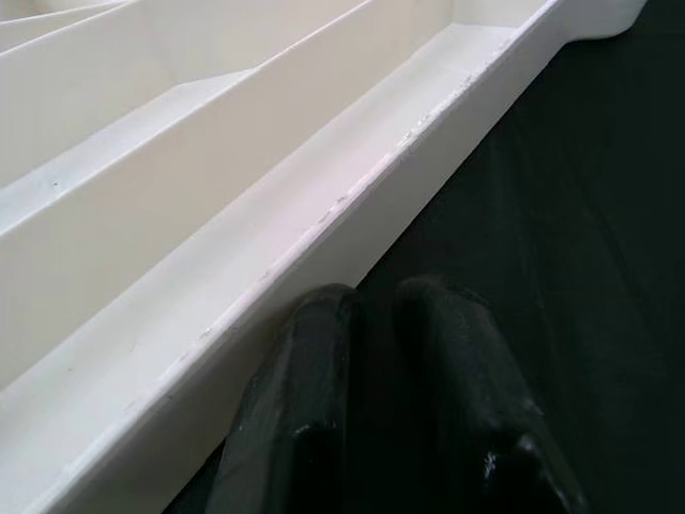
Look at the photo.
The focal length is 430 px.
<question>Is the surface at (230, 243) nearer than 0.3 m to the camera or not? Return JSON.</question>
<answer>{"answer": true}</answer>
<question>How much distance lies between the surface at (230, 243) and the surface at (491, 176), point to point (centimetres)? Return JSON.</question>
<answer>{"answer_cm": 8.8}</answer>
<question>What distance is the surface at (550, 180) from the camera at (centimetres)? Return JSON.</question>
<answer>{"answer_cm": 13.9}</answer>
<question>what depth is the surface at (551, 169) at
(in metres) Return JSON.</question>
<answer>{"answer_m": 0.142}</answer>
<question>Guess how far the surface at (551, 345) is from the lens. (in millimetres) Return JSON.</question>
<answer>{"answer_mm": 100}</answer>
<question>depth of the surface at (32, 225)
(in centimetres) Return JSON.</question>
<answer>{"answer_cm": 10.4}</answer>
